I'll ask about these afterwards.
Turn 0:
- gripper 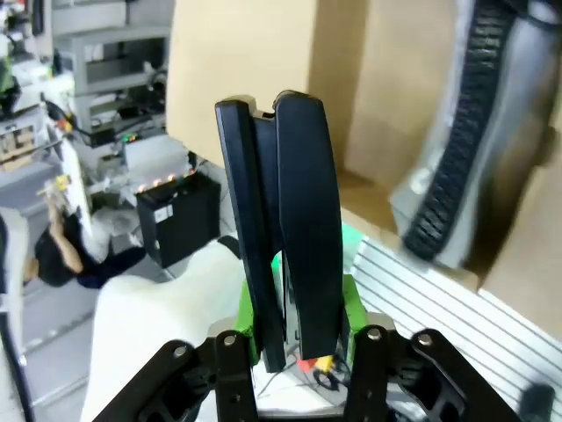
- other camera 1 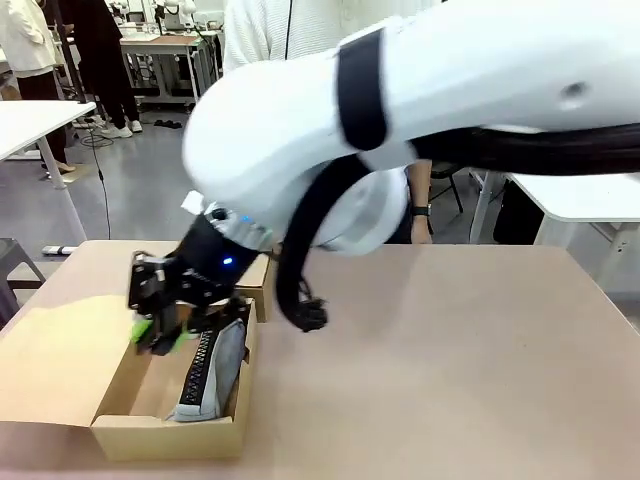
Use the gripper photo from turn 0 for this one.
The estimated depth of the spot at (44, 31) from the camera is 103 centimetres.
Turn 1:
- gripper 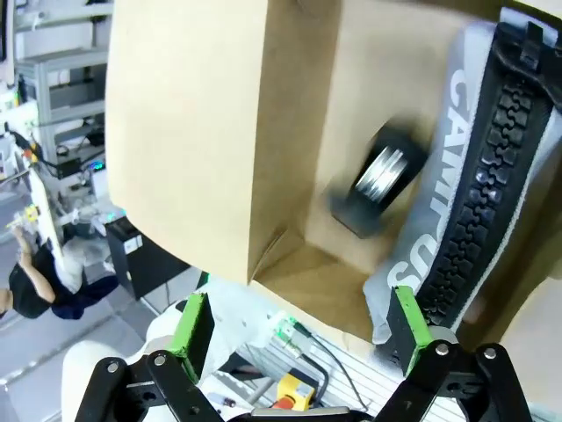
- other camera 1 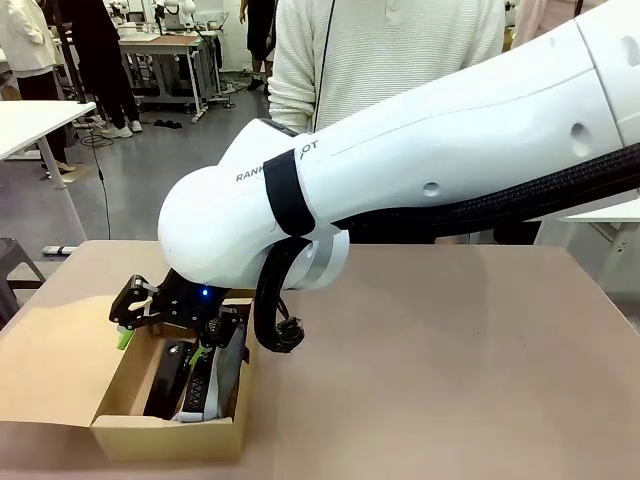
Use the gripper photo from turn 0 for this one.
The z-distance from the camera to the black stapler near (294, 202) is 10 centimetres.
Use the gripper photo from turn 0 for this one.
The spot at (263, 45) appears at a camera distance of 25 centimetres.
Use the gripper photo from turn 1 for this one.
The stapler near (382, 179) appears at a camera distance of 21 centimetres.
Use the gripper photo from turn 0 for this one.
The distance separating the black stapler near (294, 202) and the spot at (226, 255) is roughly 36 centimetres.
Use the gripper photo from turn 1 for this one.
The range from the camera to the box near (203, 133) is 21 centimetres.
